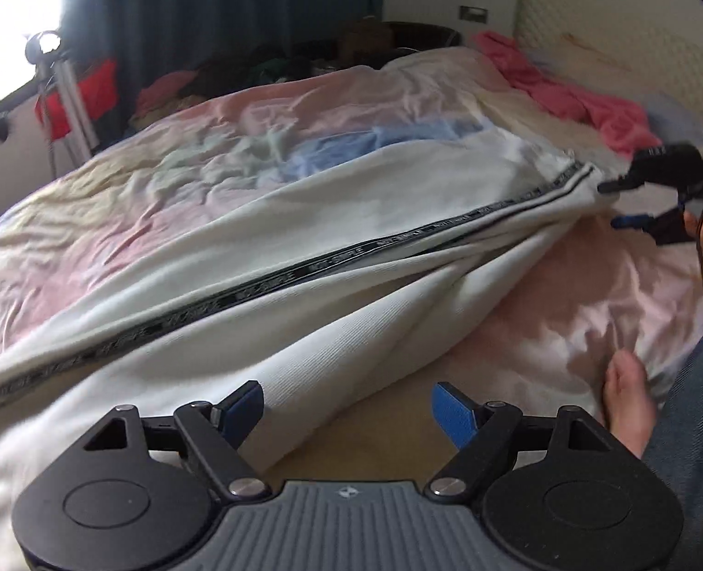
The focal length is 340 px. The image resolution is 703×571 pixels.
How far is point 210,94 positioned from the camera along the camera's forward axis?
1.188 m

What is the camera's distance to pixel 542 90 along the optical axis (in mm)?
724

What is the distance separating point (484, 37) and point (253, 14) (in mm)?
1185

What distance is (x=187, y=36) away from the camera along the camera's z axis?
1.196m

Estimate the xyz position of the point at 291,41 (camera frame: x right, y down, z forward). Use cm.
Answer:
(-32.2, -133.0, 149.9)

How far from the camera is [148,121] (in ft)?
3.697

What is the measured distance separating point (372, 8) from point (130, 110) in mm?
1525

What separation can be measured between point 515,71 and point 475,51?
143 mm

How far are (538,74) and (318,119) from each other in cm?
83.6

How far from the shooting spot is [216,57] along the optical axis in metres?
1.323

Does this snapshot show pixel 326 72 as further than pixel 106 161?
Yes

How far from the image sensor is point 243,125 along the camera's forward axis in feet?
1.890

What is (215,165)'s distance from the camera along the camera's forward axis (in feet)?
1.612

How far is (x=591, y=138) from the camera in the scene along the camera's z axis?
23.13 inches

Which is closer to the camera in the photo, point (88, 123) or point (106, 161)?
point (106, 161)

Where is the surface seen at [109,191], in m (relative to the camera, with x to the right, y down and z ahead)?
(-0.407, -0.165, 0.458)

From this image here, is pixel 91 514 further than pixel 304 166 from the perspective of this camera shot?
No
